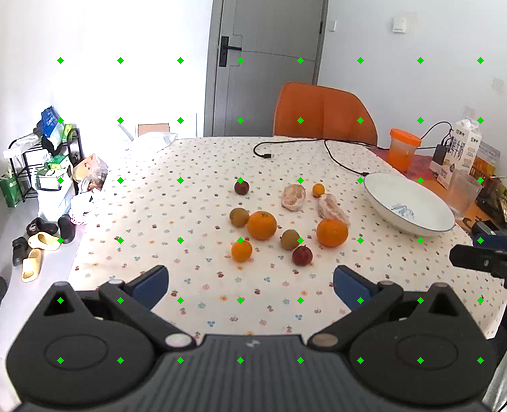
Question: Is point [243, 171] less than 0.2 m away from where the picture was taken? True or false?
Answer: False.

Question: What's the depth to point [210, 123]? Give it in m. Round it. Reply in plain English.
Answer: I'd estimate 1.8 m.

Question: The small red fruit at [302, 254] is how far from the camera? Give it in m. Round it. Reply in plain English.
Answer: 0.3 m or so.

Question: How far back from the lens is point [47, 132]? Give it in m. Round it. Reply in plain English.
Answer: 1.2 m, roughly.

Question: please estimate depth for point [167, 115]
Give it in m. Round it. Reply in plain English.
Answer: Somewhere near 1.7 m.

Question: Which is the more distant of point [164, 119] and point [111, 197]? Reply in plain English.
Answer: The more distant is point [164, 119].

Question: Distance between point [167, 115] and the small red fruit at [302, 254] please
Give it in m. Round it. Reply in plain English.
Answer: I'd say 1.7 m.

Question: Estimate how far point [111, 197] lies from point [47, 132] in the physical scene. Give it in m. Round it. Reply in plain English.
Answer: It comes to 1.6 m.

